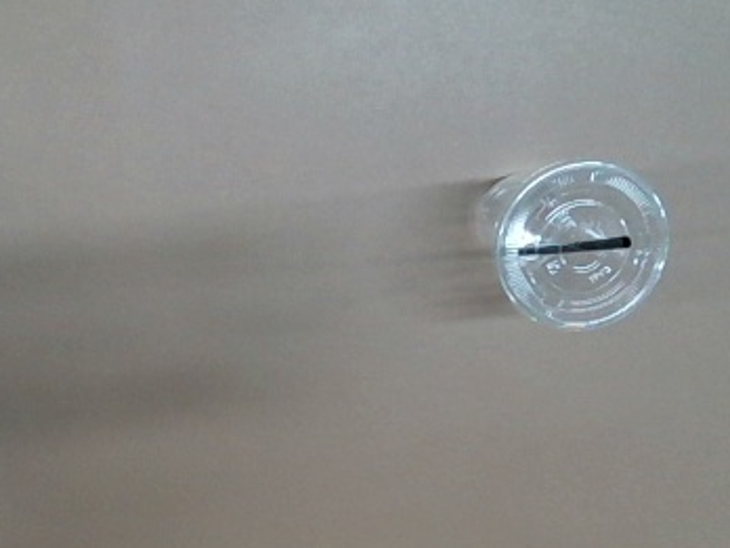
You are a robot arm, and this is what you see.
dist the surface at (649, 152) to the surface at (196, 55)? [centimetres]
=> Approx. 33.0 cm.
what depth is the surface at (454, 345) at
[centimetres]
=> Approx. 63.0 cm.
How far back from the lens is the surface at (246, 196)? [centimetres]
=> Approx. 59.6 cm.
